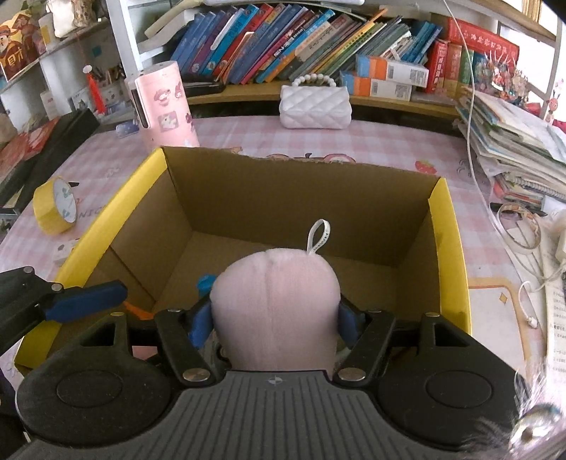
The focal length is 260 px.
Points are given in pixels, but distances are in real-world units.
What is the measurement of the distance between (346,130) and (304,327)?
415mm

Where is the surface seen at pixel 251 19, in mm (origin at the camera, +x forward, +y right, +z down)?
(404, -45, -441)

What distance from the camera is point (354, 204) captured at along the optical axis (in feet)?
0.653

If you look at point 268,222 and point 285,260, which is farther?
point 268,222

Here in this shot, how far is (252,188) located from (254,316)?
136 mm

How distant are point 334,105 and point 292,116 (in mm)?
73

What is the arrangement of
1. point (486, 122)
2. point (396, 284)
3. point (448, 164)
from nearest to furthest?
point (396, 284), point (486, 122), point (448, 164)

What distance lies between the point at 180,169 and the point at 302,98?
0.947ft

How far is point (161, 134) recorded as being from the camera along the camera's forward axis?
338mm

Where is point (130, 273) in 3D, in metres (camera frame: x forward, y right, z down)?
(0.201, -0.122, 0.032)

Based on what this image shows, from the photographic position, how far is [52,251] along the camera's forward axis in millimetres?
302

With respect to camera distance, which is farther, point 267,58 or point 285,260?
point 267,58

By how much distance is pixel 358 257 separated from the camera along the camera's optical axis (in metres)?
0.251

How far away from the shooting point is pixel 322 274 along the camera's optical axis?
0.118 m

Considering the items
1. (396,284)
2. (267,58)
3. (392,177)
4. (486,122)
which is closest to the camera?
(392,177)

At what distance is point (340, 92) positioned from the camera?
409 millimetres

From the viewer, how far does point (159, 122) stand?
0.324 meters

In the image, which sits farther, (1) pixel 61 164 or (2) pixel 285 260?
(1) pixel 61 164

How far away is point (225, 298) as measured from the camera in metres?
0.111

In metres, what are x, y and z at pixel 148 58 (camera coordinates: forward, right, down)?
(0.450, -0.284, -0.399)

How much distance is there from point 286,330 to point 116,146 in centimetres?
56.6

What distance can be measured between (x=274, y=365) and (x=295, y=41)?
1.829ft

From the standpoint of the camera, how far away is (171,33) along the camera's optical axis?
401mm
